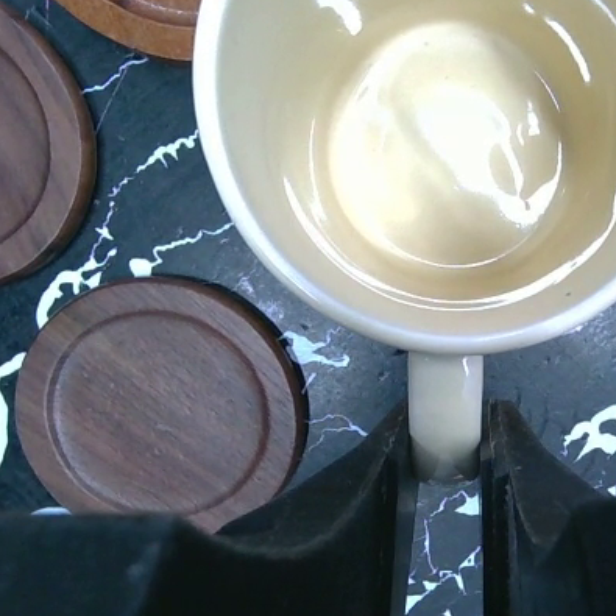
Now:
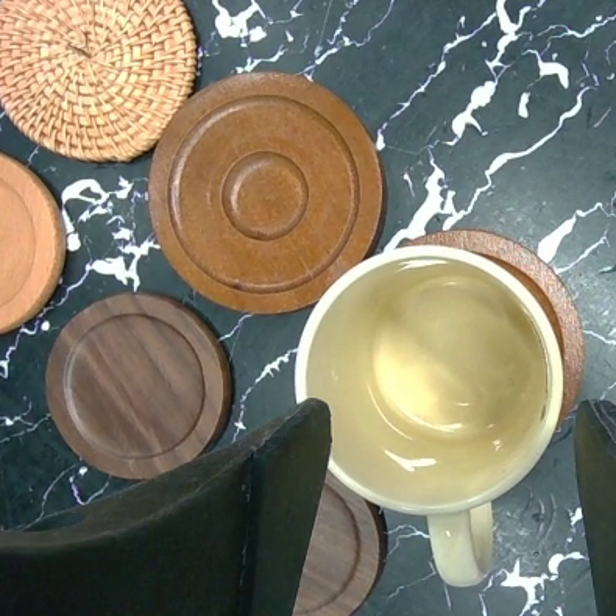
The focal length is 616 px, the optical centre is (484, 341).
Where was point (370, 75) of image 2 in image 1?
out of view
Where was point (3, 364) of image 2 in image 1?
out of view
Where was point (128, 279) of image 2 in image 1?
out of view
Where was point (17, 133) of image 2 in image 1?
out of view
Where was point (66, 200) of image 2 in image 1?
out of view
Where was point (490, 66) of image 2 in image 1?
out of view
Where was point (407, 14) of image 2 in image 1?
out of view
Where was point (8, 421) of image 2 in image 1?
out of view
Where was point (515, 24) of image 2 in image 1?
out of view
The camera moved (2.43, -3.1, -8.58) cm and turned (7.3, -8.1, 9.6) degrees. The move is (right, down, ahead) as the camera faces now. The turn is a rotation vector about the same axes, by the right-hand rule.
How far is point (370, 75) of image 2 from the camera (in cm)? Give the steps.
In image 1: out of view, so can't triangulate
Depth ≈ 28.3 cm
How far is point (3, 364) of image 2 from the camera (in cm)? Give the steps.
In image 1: out of view, so can't triangulate
Depth ≈ 29.9 cm
